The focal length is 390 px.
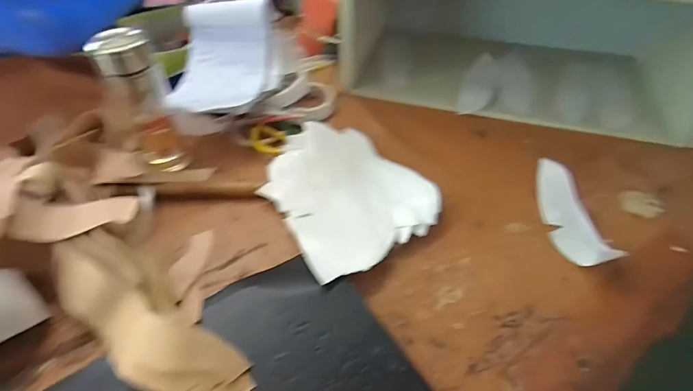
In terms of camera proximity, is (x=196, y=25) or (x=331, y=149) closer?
(x=331, y=149)

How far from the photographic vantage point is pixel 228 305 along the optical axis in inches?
16.66

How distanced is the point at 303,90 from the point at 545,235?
1.423ft

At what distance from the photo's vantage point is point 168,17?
776 mm

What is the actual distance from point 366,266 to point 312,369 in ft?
0.414

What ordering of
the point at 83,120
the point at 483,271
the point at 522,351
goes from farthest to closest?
the point at 83,120, the point at 483,271, the point at 522,351

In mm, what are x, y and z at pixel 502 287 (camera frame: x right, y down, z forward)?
(185, 109, 461)

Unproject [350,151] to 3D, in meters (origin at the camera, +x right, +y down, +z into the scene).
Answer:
(0.006, -0.065, 0.580)

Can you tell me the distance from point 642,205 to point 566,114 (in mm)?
195

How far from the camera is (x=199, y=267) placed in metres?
0.479

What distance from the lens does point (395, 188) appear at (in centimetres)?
53.9

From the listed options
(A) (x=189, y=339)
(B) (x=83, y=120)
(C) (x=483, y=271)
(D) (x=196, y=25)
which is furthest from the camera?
(D) (x=196, y=25)

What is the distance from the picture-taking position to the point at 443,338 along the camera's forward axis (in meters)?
0.418

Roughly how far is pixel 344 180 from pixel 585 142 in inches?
15.21

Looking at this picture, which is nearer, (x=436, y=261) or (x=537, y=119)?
(x=436, y=261)

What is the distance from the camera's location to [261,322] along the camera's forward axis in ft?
1.358

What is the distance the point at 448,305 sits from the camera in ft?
1.457

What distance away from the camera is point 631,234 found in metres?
0.527

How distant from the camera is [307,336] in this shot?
16.00 inches

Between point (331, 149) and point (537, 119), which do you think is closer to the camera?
point (331, 149)

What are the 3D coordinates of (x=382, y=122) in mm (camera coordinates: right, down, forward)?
(62, -127, 678)

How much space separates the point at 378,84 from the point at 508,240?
0.403 metres

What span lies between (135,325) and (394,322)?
0.856ft
